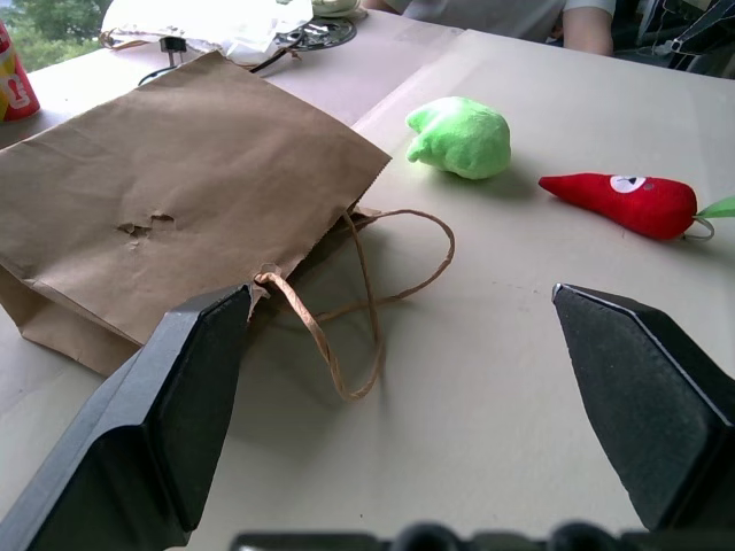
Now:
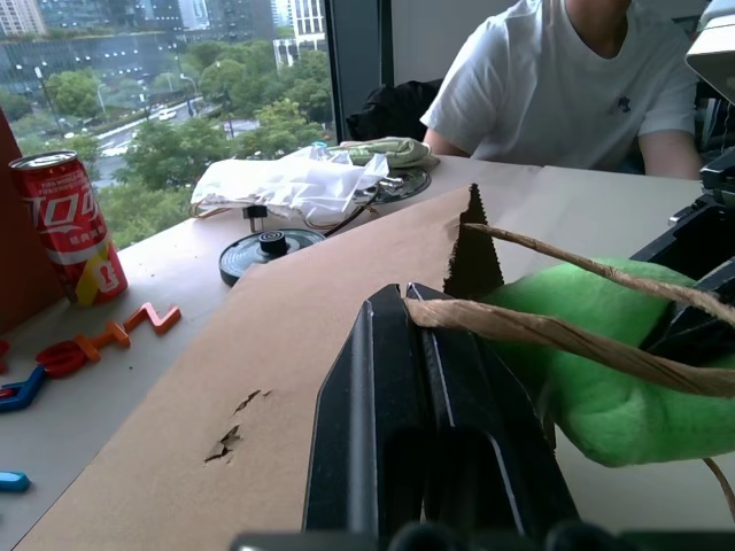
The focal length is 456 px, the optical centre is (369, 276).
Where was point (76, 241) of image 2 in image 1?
out of view
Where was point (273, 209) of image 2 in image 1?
[193, 44]
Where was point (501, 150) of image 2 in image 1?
[432, 12]
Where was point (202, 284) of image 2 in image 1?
hidden
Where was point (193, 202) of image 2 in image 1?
[104, 31]
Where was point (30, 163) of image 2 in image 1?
out of view
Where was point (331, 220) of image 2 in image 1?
[251, 60]
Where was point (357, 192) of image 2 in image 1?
[280, 36]
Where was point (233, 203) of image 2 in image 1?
[149, 35]
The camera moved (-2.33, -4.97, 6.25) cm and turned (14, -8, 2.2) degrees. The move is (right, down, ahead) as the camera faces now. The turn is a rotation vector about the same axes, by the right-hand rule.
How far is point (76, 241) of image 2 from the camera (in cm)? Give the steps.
In image 1: out of view, so can't triangulate
Depth by eye ≈ 42.4 cm
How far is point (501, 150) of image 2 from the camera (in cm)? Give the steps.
In image 1: (432, 12)
Lens distortion: small
Corrected for the turn = (432, 12) rotated by (-14, 8, -2.2) degrees = (481, 137)
Disparity in x = 481 - 501 = -20 px
Pixels from centre = 481 - 369 = 112 px
Depth = (focal length × move right - pixels from centre × move ahead) / disparity = (456 × (-2.33) - 112 × 6.25) / (-20) = (-1062.48 - 700) / (-20) = -1762.48 / (-20) = 88.1 cm
